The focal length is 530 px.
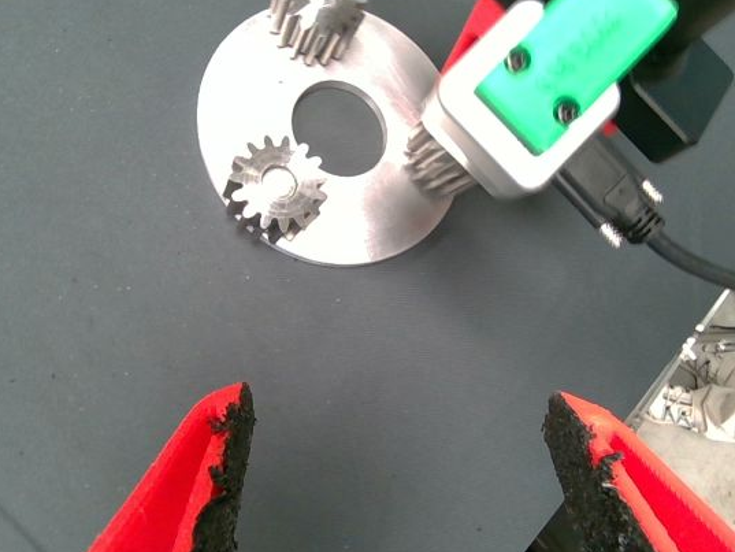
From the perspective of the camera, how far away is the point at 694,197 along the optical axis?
1.156 ft

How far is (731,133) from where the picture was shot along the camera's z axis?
0.376 metres

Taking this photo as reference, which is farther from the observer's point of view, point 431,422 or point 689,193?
point 689,193

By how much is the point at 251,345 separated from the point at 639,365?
0.226 m

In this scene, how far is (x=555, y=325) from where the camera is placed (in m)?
0.299

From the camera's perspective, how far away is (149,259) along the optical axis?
0.230m

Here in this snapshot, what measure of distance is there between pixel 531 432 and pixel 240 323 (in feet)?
0.534

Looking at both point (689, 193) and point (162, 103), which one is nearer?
point (162, 103)

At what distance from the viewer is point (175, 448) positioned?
7.5 cm

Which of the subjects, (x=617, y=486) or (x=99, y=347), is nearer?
(x=617, y=486)

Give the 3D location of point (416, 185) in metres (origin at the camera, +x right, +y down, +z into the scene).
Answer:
(0.025, -0.047, 0.278)

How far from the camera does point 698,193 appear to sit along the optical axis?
13.95 inches

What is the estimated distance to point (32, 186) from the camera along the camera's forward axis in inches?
8.62

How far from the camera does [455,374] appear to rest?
0.896 ft

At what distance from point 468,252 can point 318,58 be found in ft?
0.417

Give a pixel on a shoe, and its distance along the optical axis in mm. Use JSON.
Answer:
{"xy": [679, 408], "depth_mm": 1361}

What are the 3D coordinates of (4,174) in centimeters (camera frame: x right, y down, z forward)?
(-15.2, -4.2, 21.6)

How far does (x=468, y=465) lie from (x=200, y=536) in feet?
0.723
